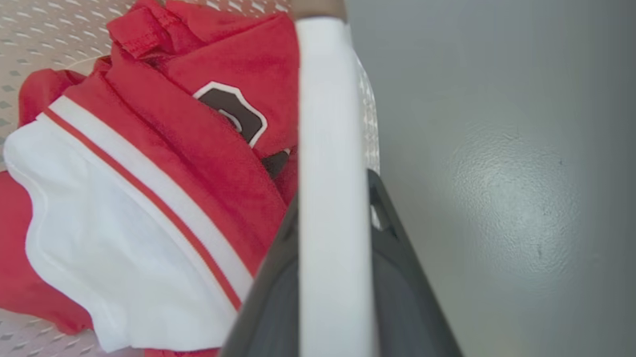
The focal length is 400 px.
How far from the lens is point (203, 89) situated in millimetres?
165

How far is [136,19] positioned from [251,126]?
2.65 inches

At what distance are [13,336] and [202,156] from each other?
6.12 inches

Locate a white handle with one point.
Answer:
[324, 127]

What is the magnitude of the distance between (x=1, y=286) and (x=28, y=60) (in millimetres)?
121

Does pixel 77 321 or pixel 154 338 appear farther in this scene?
pixel 77 321

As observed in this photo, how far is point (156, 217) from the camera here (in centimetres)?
15.0

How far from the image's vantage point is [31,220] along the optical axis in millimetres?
176

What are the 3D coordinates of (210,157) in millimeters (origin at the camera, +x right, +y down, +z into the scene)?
(-44, -9, 161)

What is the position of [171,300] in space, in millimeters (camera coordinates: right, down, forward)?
(-56, 46, 153)

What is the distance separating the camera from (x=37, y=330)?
0.22 metres

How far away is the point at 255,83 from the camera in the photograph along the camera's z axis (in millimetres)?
160

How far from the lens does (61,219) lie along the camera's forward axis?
0.17m

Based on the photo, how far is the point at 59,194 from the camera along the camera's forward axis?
0.17 metres

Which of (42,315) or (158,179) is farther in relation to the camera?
(42,315)

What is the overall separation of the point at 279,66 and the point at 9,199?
156 millimetres

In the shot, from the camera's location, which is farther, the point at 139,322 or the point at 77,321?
the point at 77,321

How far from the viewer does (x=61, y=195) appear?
16.7cm
